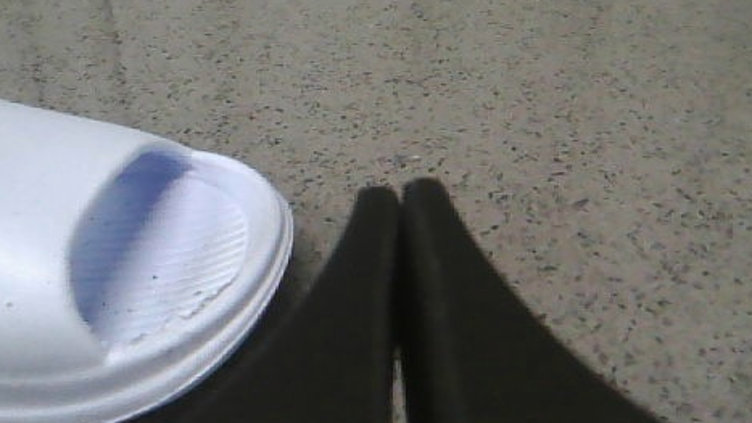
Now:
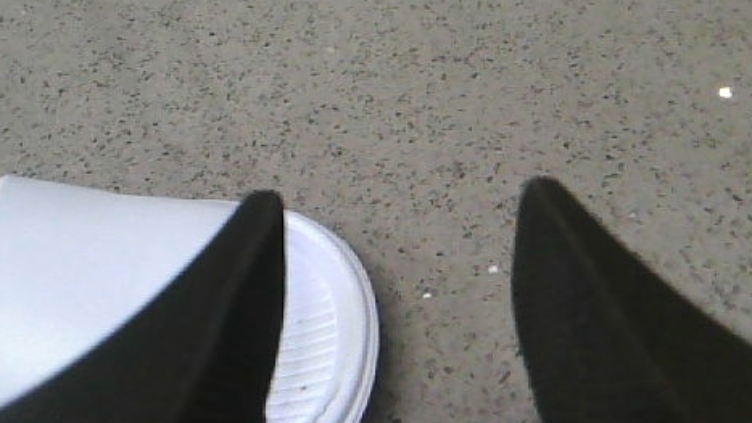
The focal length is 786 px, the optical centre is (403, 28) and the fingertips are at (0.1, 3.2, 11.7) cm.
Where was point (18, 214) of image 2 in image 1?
out of view
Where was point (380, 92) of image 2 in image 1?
[328, 101]
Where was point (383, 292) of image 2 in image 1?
[303, 252]
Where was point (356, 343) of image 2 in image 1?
[263, 250]
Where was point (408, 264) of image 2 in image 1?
[333, 231]
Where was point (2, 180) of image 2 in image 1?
out of view
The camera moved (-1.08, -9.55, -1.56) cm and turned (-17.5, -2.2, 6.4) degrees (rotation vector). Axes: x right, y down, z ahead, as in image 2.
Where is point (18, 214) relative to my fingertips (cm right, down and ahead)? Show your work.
Match in image 1: out of view, so can't triangulate
Estimated depth ≈ 24.9 cm
Right of the camera = (x − centre x) × depth ÷ focal length = (18 − 403) × 24.9 ÷ 786 = -12.2 cm
Down from the camera = (y − centre y) × depth ÷ focal length = (214 − 28) × 24.9 ÷ 786 = 5.9 cm
From the fingertips = (right, down, depth) − fingertips = (-12.2, 5.9, 24.9) − (0.1, 3.2, 11.7) = (-12.3, 2.7, 13.2) cm
Between the fingers? no
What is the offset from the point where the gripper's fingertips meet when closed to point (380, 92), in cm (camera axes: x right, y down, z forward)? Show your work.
Match in image 1: (328, 101)
Lens distortion: small
Corrected for the turn = (328, 101) rotated by (17.5, 2.2, -6.4) degrees = (353, -135)
Shift in y = -135 − 92 = -227 px
Pixels from centre = -135 − 28 = -163 px
Depth = (focal length × move down − pixels from centre × move ahead) ÷ shift = (786 × (-9.55) − (-163) × (-1.56)) ÷ (-227) = (-7506.3 − 254.28) ÷ (-227) = -7760.58 ÷ (-227) = 34.2 cm
Right of the camera = (x − centre x) × depth ÷ focal length = (380 − 403) × 34.2 ÷ 786 = -1.0 cm
Down from the camera = (y − centre y) × depth ÷ focal length = (92 − 28) × 34.2 ÷ 786 = 2.8 cm
From the fingertips = (right, down, depth) − fingertips = (-1.0, 2.8, 34.2) − (0.1, 3.2, 11.7) = (-1.1, -0.4, 22.5) cm
Between the fingers? no
